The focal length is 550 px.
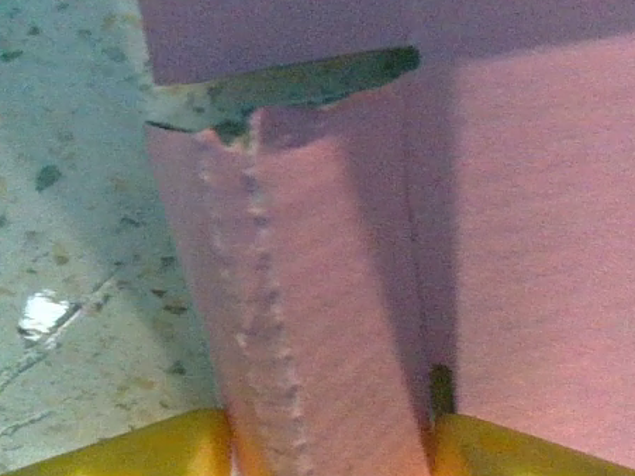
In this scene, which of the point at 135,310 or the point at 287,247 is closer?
the point at 287,247

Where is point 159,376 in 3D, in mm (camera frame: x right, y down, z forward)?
(-26, 23, 92)

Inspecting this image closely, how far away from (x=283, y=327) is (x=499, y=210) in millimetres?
37

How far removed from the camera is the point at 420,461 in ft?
0.290

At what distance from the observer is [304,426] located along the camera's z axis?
7.4 cm

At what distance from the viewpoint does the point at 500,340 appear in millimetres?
89

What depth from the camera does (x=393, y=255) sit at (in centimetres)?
7.7

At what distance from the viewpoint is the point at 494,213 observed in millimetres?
82

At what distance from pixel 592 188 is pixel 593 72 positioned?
0.055 feet

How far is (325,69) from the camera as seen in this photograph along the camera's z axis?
2.98 inches

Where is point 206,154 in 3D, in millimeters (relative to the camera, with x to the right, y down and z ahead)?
(-13, -10, 64)

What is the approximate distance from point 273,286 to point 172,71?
3.4 cm

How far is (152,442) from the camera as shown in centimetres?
7.7

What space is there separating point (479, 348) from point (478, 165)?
0.030m

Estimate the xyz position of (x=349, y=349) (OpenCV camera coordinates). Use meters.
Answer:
(0.004, 0.015, 0.074)

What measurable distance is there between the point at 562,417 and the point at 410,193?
5.1 centimetres

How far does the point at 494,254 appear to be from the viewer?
0.084m

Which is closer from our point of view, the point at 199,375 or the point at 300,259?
the point at 300,259

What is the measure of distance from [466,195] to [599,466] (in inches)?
1.58

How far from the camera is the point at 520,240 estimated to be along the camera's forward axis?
8.3cm
